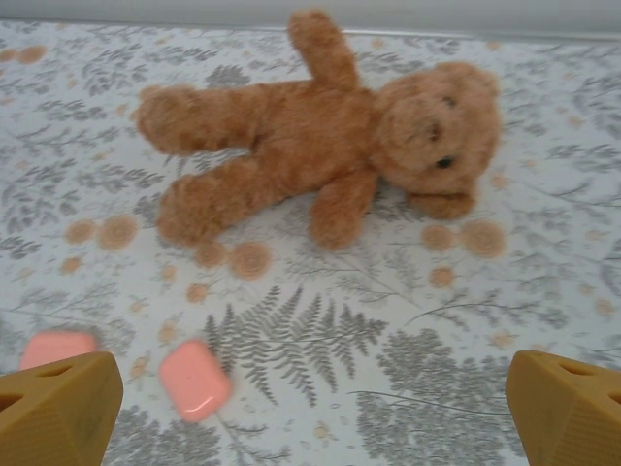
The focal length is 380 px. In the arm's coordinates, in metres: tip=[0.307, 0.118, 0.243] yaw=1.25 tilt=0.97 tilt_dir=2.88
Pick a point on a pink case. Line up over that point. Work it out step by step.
Pink case: at (195, 382)
Spot straight below the gripper: (343, 421)
Offset right in the image ~ -0.112 m
Offset up in the image ~ 0.027 m
Image right, in the arm's axes = (cos(yaw), sin(yaw)) = (cos(1.25), sin(1.25)) = (0.315, 0.949)
Image up, in the arm's axes = (-sin(yaw), cos(yaw)) = (-0.949, 0.315)
Move = offset right * image right + offset up * image up = -0.112 * (0.315, 0.949) + 0.027 * (-0.949, 0.315) = (-0.061, -0.098) m
New position = tip + move = (0.307, 0.118) + (-0.061, -0.098) = (0.246, 0.020) m
Length of the move = sqrt((-0.061)**2 + (-0.098)**2) = 0.115 m
Lined up before moving (within 0.02 m)? 0.115 >= 0.02, so no
